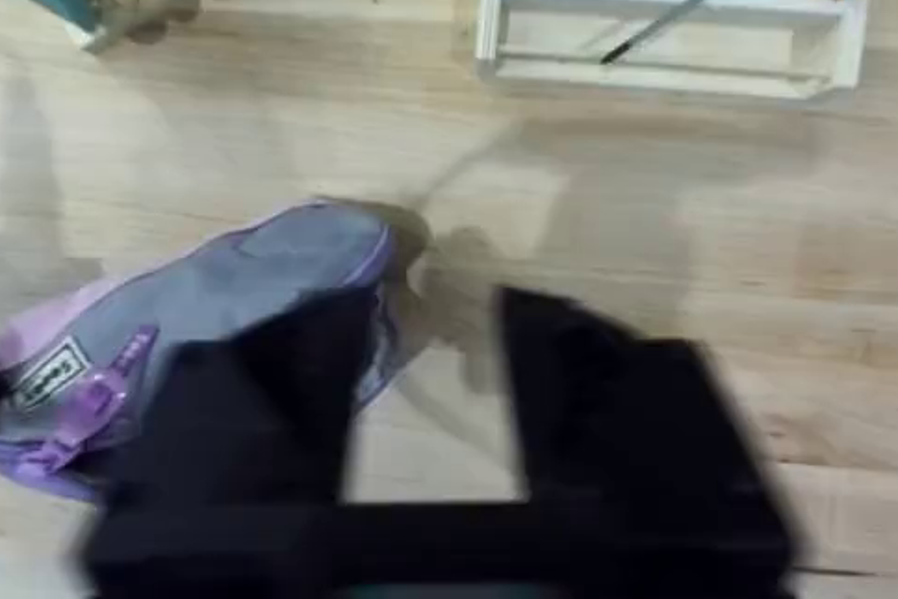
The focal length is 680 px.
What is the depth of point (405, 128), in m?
0.38
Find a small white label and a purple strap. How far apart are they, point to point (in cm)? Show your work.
Small white label: pixel (64, 366), depth: about 29.9 cm
Purple strap: pixel (97, 397), depth: about 28.1 cm
Gap across the image: about 2.6 cm
Depth gap = 29.9 - 28.1 = 1.8 cm
Total distance = sqrt(gap across the image^2 + depth gap^2) = sqrt(2.6^2 + 1.8^2) = 3.2 cm
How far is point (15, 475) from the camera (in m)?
0.26
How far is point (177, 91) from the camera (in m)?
0.39
